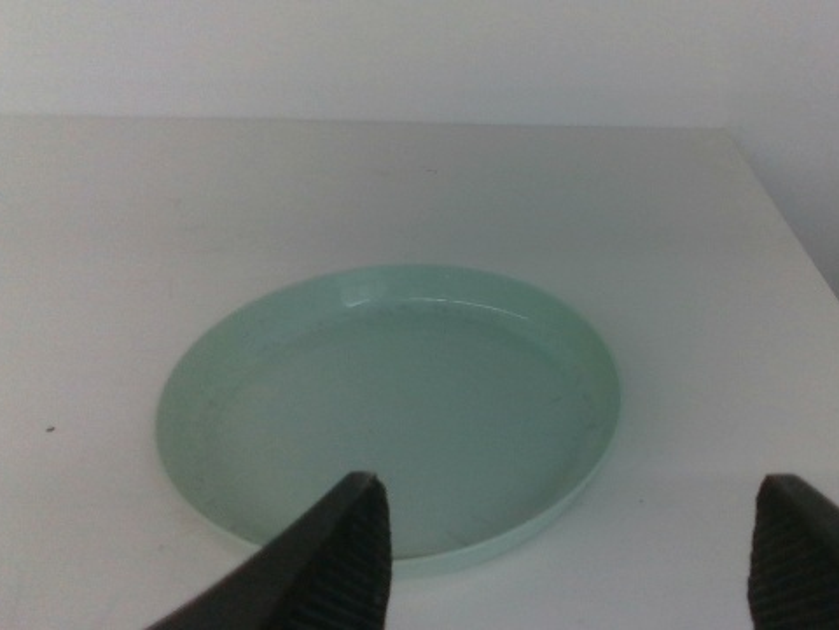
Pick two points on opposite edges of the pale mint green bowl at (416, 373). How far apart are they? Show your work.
Actual size ≈ 18.4 cm
Edge pixels: (179, 365), (602, 459)
Apparent size = √((602 - 179)² + (459 - 365)²) = 433 px
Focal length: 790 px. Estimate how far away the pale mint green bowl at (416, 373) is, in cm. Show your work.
Depth = focal length × actual size / apparent size = 790 × 18.4 / 433 = 33.6 cm
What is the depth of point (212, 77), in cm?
59.3
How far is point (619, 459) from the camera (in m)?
0.319
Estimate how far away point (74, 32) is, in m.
0.571
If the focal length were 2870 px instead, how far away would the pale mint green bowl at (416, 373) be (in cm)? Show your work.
Depth = focal length × actual size / apparent size = 2870 × 18.4 / 433 = 122.0 cm
